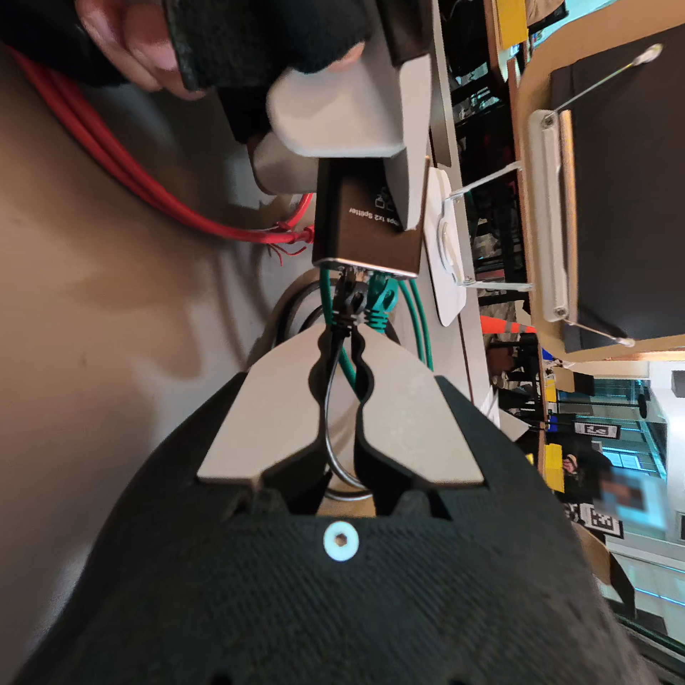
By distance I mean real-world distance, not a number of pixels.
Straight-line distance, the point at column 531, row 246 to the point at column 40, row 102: 39.2 cm.
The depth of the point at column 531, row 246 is 32.6 cm.
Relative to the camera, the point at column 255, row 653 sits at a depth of 3.9 cm.
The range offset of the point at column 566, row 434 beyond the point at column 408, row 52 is 249.8 cm.
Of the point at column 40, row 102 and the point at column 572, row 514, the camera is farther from the point at column 572, row 514.
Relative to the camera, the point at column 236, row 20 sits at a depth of 7.9 cm.
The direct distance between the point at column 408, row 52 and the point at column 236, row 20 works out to 5.3 cm.
